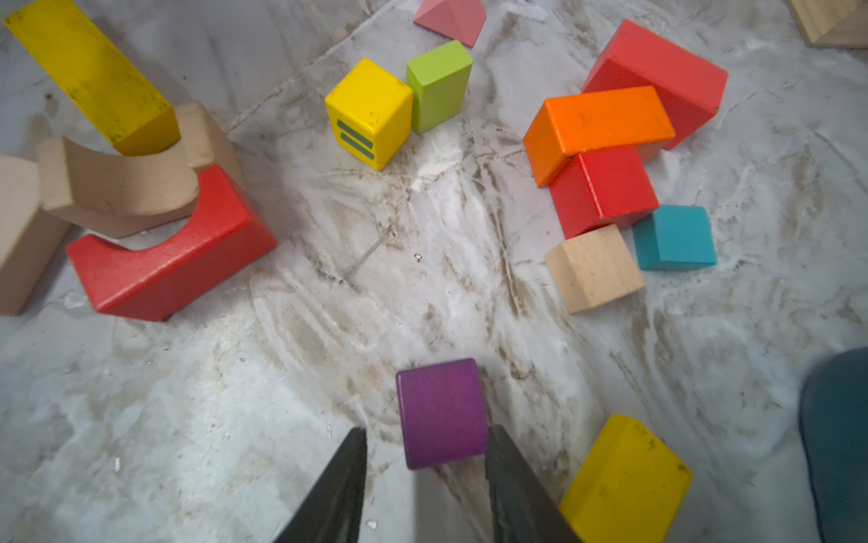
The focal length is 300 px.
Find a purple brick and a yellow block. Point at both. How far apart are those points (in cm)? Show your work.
Purple brick: pixel (441, 404), depth: about 10.3 cm
Yellow block: pixel (628, 489), depth: about 11.5 cm
Gap across the image: about 8.0 cm
Depth gap = 11.5 - 10.3 = 1.2 cm
Distance = sqrt(gap across the image^2 + depth gap^2) = sqrt(8.0^2 + 1.2^2) = 8.1 cm
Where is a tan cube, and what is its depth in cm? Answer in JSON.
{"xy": [592, 264], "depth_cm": 13.3}
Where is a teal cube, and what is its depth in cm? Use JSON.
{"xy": [673, 234], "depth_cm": 14.6}
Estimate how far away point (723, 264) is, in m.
0.161
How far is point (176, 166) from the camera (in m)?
0.137
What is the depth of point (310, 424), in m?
0.124
